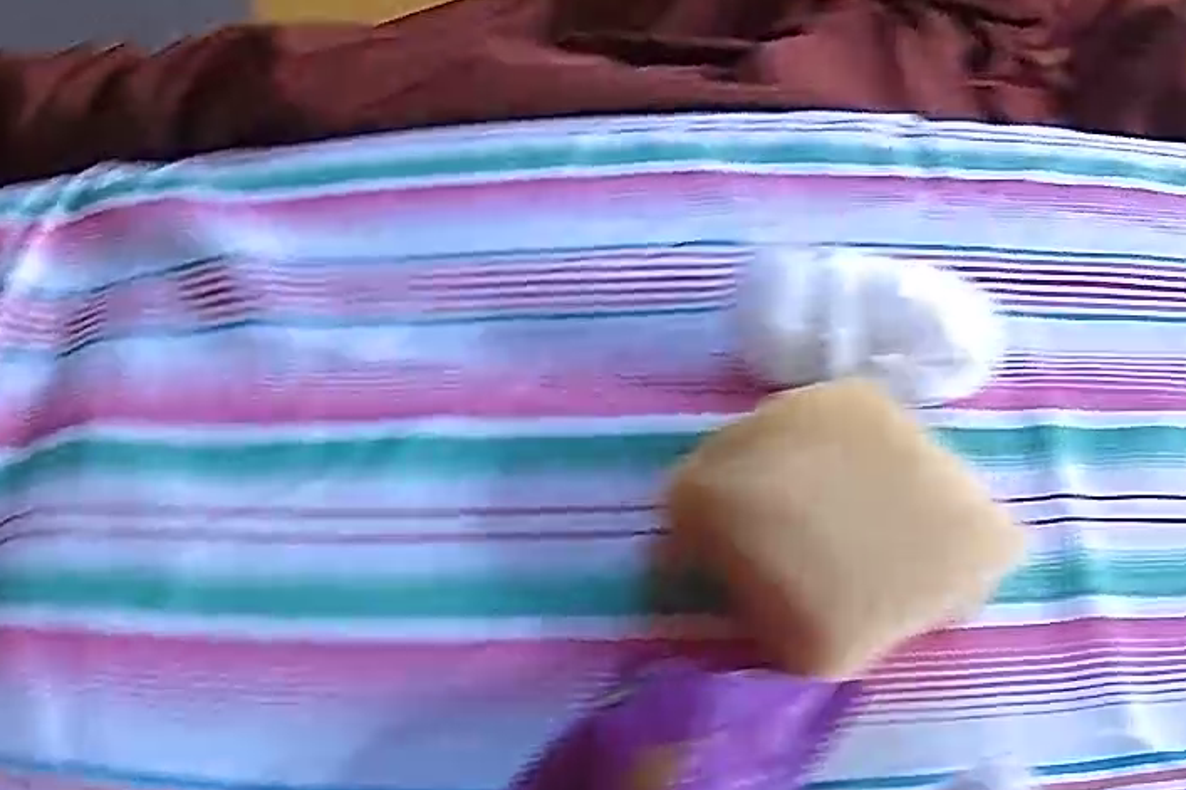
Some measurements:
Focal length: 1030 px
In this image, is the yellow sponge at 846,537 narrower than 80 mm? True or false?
True

